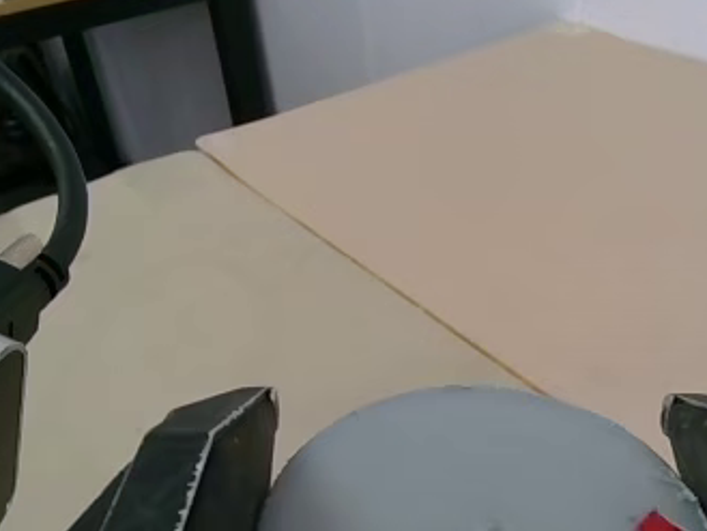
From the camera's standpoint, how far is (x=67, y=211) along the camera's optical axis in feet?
0.509

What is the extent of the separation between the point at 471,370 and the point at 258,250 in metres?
0.180

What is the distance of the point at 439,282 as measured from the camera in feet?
1.541

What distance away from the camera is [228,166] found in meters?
0.639

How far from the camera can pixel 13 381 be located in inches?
4.55

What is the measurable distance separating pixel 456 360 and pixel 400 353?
29 mm

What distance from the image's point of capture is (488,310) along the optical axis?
441 mm

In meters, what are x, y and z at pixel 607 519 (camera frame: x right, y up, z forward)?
(0.024, -0.024, 0.078)

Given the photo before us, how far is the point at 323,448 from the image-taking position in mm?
89

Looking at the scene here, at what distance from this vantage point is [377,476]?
0.085m

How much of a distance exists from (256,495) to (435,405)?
0.022 metres

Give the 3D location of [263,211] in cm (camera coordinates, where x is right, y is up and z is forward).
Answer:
(-5.8, 3.4, 57.1)

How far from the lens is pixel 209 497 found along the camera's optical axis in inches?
2.77

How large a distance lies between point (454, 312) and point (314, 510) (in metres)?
0.365

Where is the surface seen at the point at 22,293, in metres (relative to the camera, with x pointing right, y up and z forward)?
(-0.051, -0.005, 0.135)

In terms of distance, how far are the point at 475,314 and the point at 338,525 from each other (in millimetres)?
365

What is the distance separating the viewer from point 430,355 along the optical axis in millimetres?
415
